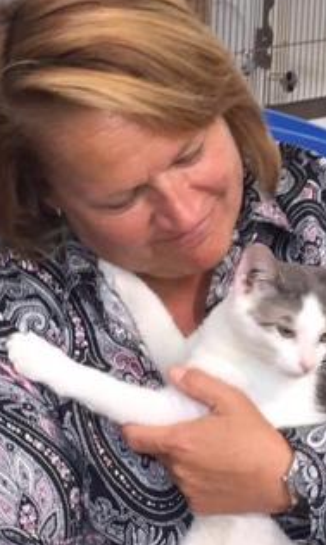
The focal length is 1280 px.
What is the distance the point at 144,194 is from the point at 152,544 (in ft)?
0.97

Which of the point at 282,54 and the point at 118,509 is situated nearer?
the point at 118,509

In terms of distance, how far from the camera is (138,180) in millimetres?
1028

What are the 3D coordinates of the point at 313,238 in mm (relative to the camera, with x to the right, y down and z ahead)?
(139, -31, 1183)

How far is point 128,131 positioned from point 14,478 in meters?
0.29

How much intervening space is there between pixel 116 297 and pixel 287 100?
2.75 meters

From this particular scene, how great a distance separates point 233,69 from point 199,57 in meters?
0.06

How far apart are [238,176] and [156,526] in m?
0.31

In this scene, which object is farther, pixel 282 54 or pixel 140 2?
pixel 282 54

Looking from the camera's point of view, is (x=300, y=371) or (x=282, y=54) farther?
(x=282, y=54)

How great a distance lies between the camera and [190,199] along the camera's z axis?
105cm

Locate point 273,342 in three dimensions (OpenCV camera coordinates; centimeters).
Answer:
(10, 6, 115)

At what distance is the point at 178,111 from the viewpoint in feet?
3.35

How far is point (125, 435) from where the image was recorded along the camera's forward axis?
104 centimetres

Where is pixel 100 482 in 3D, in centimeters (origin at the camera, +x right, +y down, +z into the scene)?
(-5, 17, 107)

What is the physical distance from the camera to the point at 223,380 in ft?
3.66

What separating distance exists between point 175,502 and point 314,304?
21cm

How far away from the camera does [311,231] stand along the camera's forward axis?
118cm

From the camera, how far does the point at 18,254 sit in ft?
3.66

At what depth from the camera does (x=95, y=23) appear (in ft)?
3.26

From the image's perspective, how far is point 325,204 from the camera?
1185 millimetres
